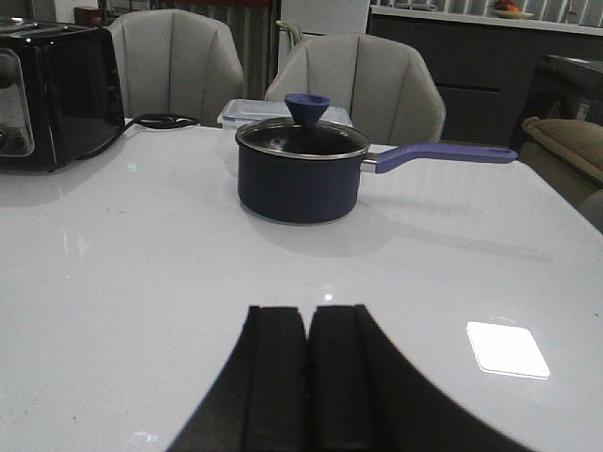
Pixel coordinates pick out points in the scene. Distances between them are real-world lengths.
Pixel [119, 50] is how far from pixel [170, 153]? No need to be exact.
29 inches

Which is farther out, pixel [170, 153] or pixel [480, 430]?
Pixel [170, 153] lies farther out.

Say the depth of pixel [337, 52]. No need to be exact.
The depth is 50 inches.

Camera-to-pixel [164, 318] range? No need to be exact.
16 inches from the camera.

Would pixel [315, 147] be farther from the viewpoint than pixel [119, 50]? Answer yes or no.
No.

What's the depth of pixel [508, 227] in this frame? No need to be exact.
Around 26 inches.

